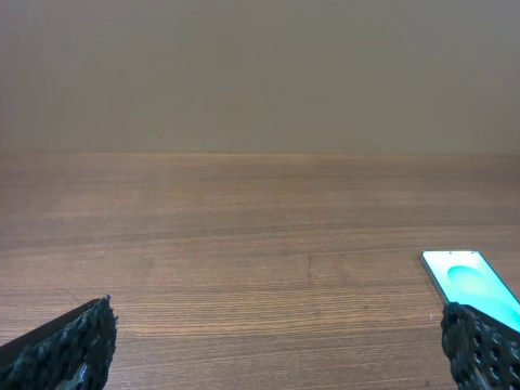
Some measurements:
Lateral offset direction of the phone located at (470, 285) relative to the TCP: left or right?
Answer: right
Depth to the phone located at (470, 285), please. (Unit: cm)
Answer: 35.2 cm
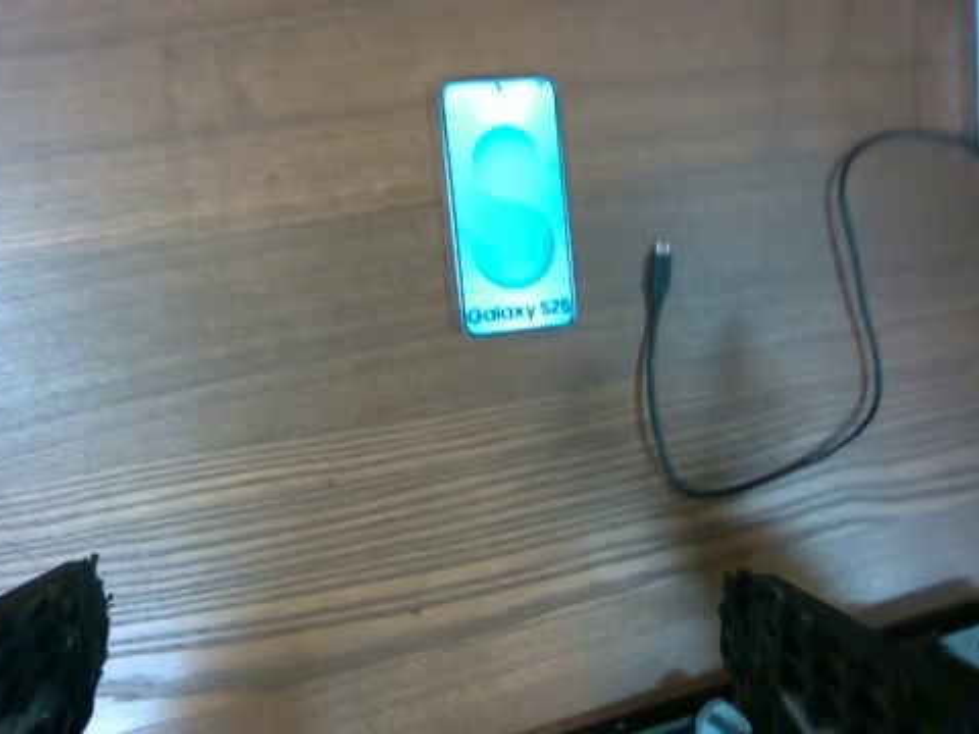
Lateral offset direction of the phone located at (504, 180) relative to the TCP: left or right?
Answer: right
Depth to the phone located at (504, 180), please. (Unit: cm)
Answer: 38.7 cm
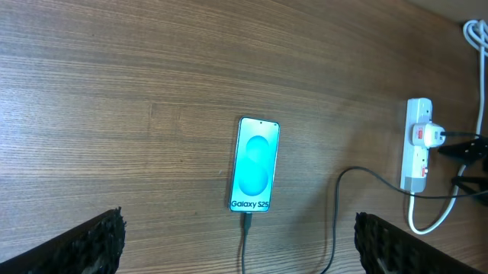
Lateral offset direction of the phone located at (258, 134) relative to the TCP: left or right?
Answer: right
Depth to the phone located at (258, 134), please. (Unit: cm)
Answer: 38.9 cm
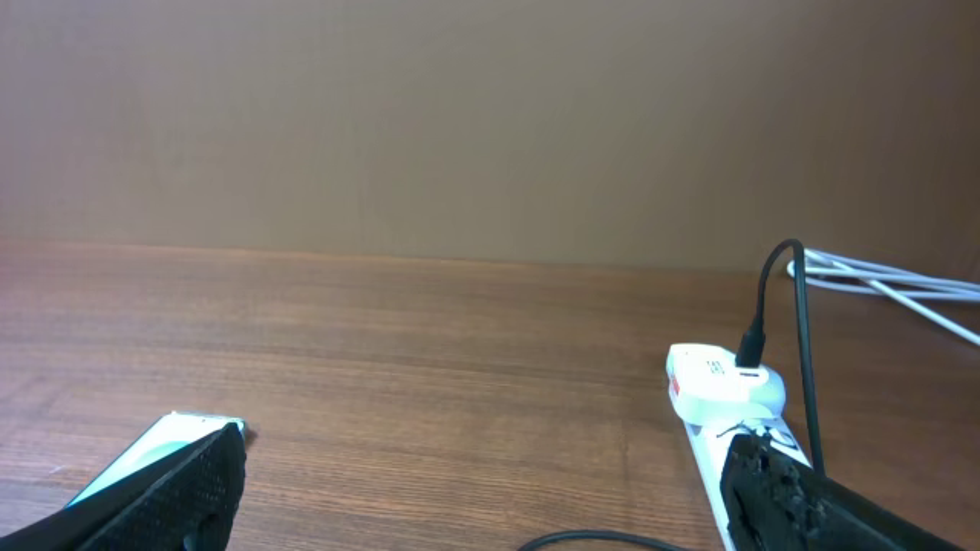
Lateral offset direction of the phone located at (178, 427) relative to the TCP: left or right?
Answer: left
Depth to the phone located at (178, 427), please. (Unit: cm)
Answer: 35.2 cm
